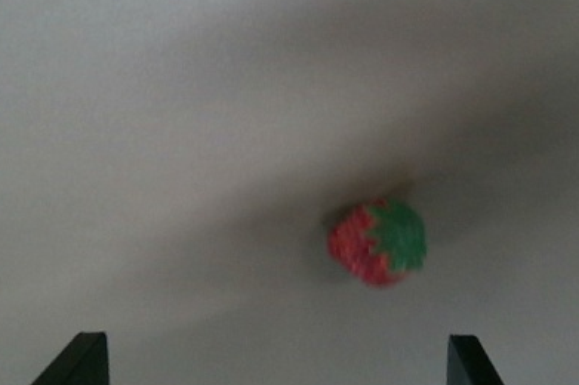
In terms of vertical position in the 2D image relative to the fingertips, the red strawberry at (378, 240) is further up.
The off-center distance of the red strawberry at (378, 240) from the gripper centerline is 3.2 centimeters to the right.
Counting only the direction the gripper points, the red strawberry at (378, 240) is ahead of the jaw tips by 3.9 centimeters.
